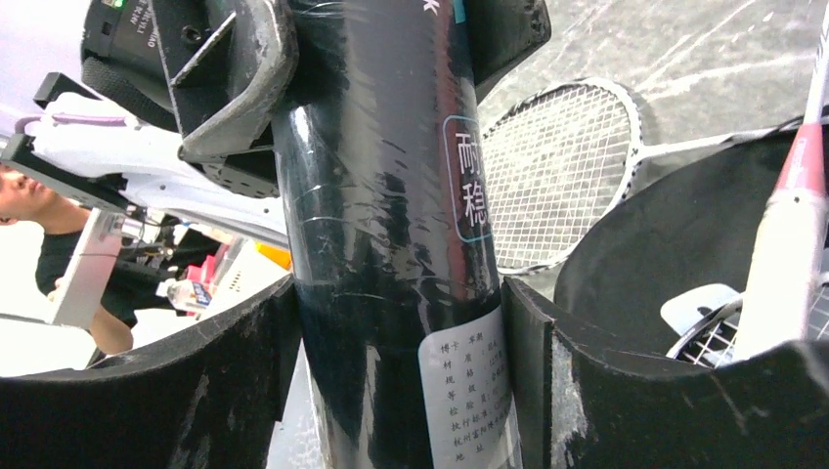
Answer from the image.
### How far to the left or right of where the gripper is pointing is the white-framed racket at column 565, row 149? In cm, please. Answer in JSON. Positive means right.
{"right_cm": 14.1}

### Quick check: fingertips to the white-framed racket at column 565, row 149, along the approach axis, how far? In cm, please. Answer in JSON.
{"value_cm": 24.0}

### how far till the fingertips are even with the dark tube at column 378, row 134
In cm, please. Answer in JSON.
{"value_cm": 1.0}

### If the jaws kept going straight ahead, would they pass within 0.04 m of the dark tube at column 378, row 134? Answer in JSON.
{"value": false}

